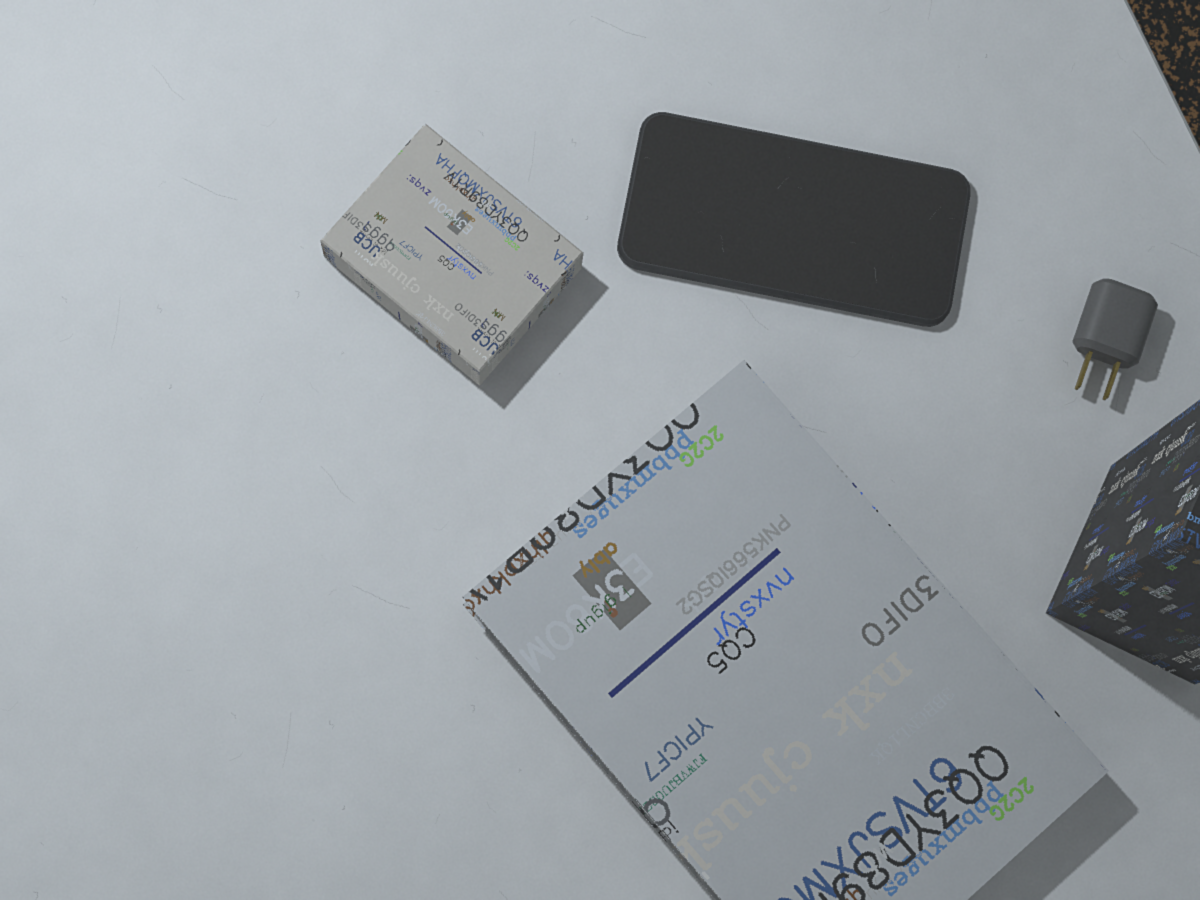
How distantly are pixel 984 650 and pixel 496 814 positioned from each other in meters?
0.213

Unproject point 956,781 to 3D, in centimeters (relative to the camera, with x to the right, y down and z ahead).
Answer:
(14.6, 13.6, 101.5)

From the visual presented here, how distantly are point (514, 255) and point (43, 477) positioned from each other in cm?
22.0

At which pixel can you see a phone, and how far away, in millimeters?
[794,219], 1074 millimeters

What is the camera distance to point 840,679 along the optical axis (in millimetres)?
1021

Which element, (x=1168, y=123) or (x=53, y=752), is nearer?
(x=53, y=752)

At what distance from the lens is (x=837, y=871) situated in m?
1.006

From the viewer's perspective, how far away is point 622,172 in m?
1.083

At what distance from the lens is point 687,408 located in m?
1.039

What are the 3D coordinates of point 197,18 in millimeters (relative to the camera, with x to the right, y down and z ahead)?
(-177, -189, 1088)

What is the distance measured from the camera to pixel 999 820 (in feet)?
3.322

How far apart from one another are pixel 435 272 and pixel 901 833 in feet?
0.991

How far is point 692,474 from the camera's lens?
1034 millimetres

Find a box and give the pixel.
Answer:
(452, 254)

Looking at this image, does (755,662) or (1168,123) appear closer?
(755,662)

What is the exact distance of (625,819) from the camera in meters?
1.030

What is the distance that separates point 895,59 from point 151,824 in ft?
1.513

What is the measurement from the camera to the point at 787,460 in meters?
1.037
